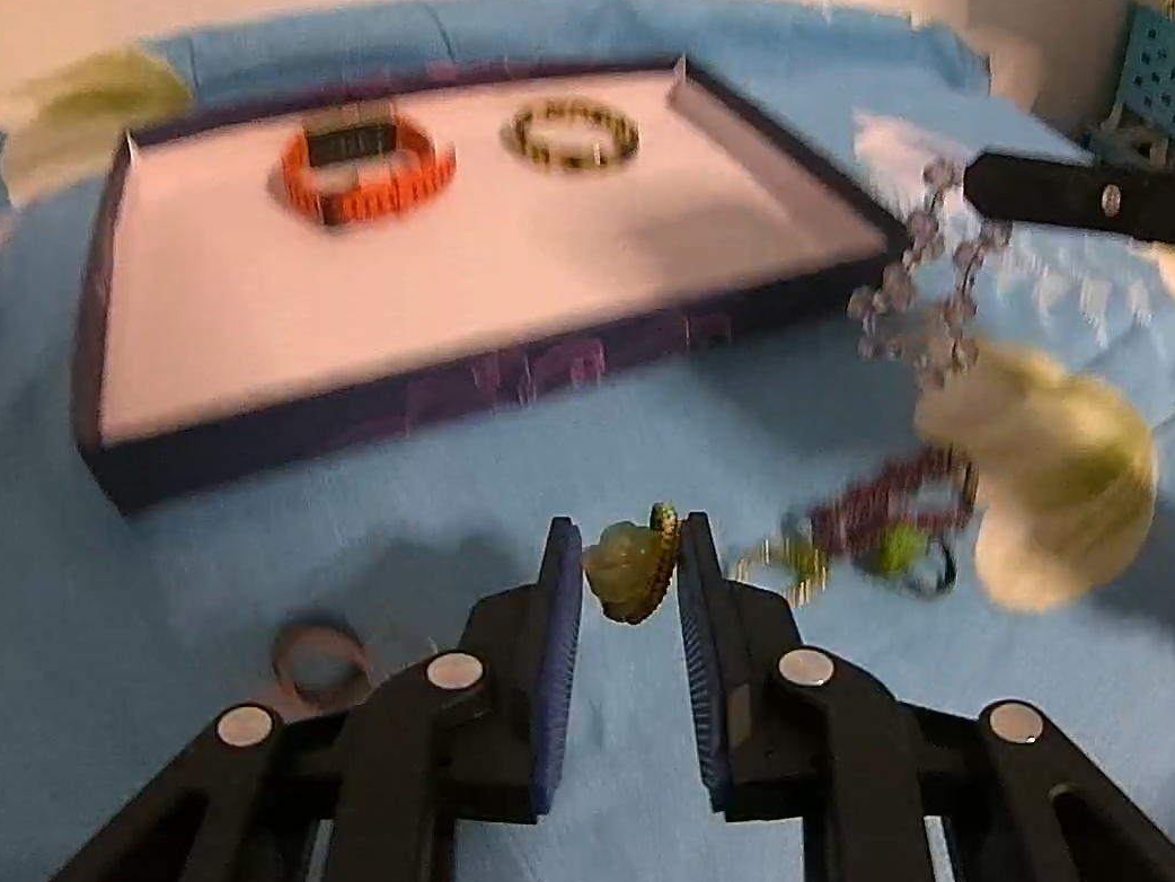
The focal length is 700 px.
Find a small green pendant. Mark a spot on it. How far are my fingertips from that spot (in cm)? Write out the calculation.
Where the fingertips would meet: at (622, 540), depth: about 13.1 cm
Small green pendant: at (633, 579), depth: about 12.2 cm
Forward = object depth - fingertip depth = 12.2 - 13.1 = -0.9 cm
Right of the fingertips: about 0.2 cm
Down from the fingertips: about 0.5 cm
Distance = sqrt(forward^2 + right^2 + down^2) = sqrt((-0.9)^2 + 0.2^2 + 0.5^2) = 1.0 cm
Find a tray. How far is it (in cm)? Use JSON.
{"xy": [495, 355], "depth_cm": 18.3}
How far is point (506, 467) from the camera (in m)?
0.188
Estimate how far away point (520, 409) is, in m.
0.204
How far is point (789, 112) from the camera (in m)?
0.404
